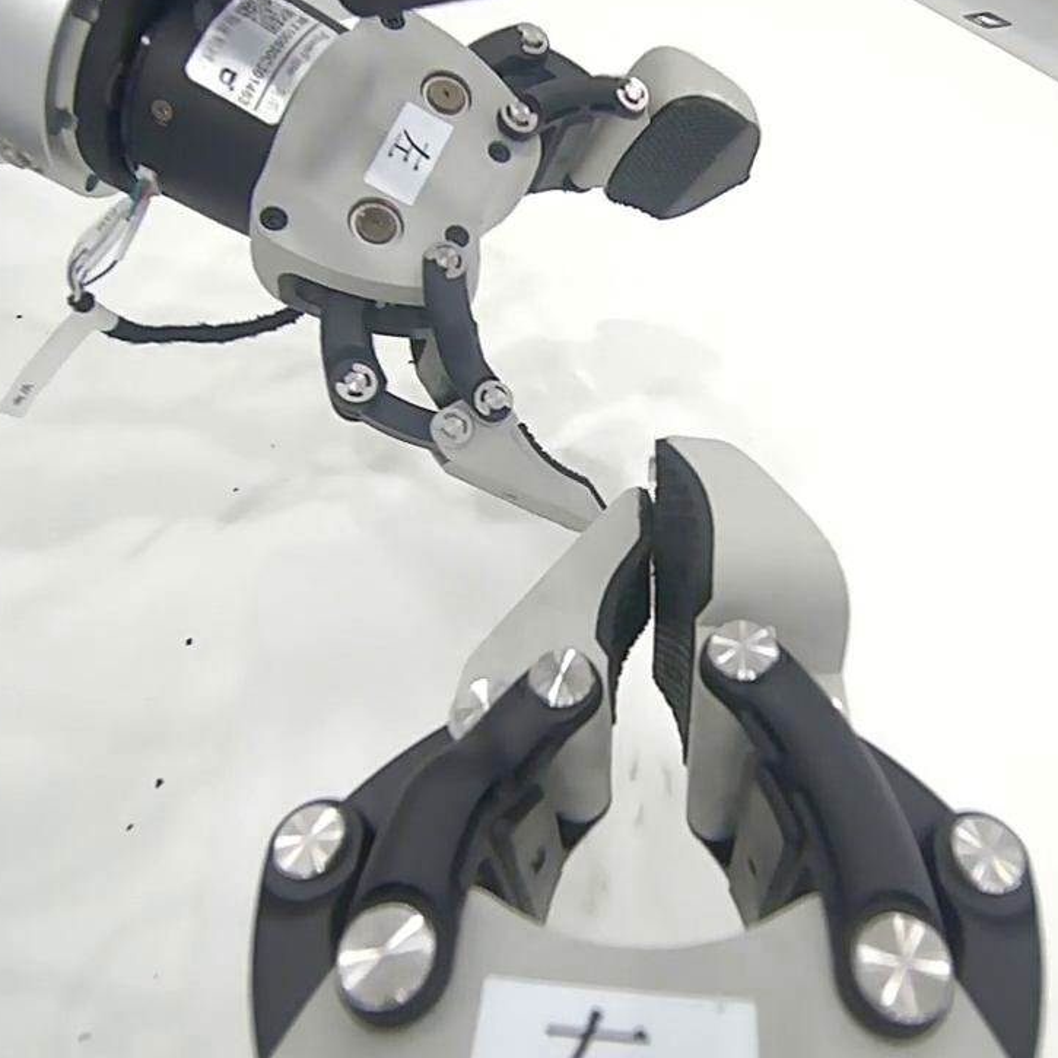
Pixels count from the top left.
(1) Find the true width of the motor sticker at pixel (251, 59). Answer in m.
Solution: roughly 0.021 metres
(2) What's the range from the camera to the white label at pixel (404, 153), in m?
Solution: roughly 0.162 metres
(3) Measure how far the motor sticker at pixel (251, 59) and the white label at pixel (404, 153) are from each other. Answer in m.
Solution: roughly 0.036 metres
